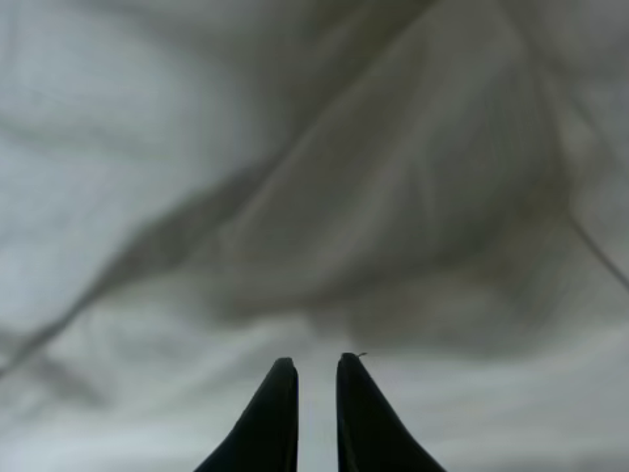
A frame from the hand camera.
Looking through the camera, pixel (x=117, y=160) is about 12 cm away.
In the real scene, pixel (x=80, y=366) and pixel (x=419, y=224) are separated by 13 cm, point to point.
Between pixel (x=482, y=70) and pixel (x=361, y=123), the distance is 3 cm.
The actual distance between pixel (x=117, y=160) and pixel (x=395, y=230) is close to 8 cm.
